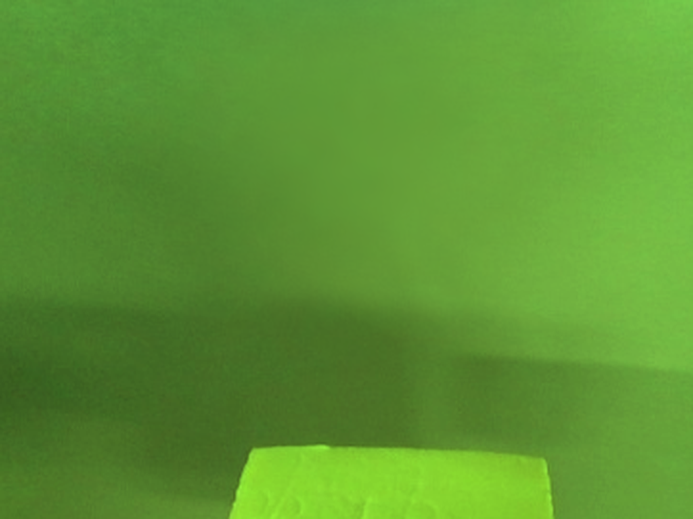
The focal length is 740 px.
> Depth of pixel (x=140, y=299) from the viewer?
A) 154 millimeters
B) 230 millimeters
B) 230 millimeters
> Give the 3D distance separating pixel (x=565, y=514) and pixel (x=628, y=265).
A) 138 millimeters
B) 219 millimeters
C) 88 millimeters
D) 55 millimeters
C) 88 millimeters
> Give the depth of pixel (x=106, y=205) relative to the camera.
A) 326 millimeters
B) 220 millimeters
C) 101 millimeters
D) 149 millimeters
B) 220 millimeters
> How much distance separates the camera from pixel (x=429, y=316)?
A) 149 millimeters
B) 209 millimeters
B) 209 millimeters
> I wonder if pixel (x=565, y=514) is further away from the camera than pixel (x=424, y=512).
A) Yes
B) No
A) Yes
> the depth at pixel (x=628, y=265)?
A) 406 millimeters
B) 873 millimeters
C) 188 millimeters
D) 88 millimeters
C) 188 millimeters
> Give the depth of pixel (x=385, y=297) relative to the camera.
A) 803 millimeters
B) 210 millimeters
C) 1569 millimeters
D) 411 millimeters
B) 210 millimeters
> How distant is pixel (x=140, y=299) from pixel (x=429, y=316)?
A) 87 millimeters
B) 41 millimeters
A) 87 millimeters
